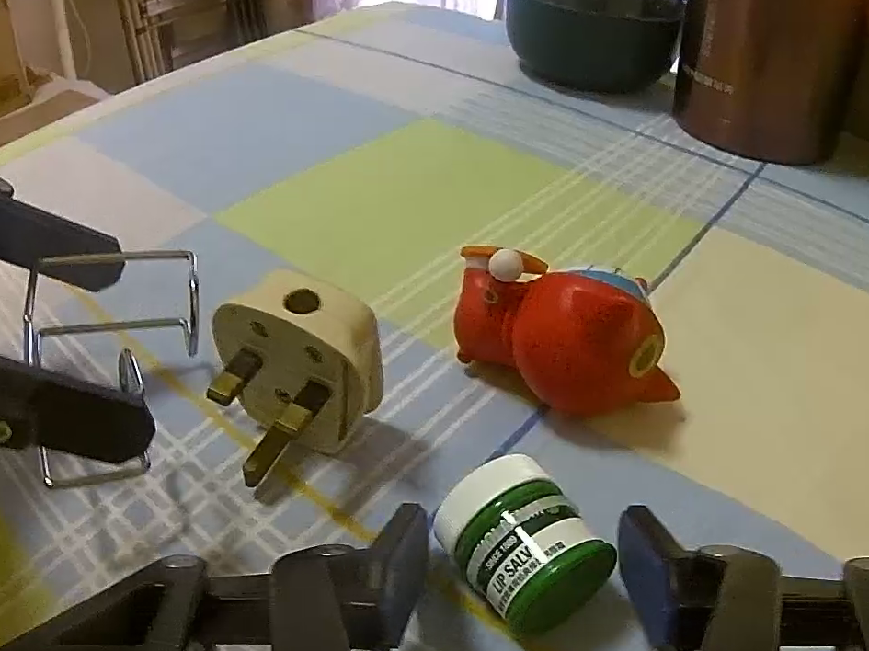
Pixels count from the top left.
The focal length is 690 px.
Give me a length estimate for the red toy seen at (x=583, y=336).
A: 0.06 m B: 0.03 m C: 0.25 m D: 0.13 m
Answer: A
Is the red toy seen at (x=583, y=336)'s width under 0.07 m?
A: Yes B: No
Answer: A
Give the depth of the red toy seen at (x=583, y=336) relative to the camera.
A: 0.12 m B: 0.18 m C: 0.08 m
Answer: B
